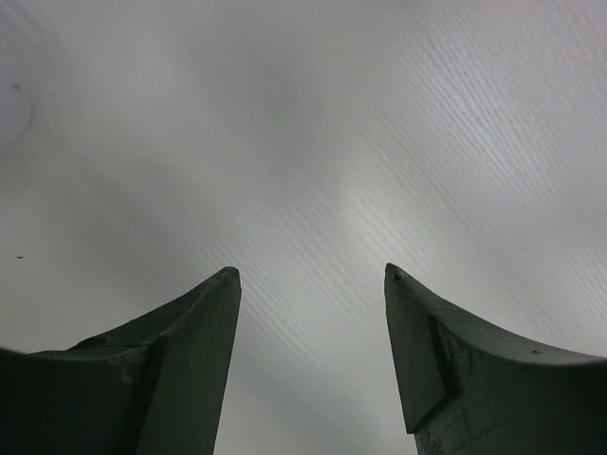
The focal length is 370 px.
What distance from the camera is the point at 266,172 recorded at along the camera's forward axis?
0.741 ft

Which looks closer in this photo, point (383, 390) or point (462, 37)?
point (462, 37)

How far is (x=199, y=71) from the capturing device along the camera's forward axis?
20.9cm

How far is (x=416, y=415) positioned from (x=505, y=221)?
7.15 inches

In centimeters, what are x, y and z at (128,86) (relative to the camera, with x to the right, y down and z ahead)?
(-10.2, -8.1, 20.9)

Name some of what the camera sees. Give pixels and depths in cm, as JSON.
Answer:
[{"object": "table", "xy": [312, 142], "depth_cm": 22.3}]

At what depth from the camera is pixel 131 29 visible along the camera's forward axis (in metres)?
0.20

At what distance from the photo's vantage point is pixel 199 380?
0.317 ft

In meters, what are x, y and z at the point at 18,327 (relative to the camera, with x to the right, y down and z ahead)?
(-0.195, 0.067, 0.246)

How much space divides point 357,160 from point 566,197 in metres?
0.14

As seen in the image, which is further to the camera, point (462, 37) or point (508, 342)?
point (462, 37)

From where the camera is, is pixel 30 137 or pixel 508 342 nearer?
pixel 508 342

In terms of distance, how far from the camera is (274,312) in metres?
0.25

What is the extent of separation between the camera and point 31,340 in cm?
24.9

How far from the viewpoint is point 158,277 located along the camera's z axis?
0.24 m

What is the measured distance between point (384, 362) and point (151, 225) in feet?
0.61

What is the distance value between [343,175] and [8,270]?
0.22 meters

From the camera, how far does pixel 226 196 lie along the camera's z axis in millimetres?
229
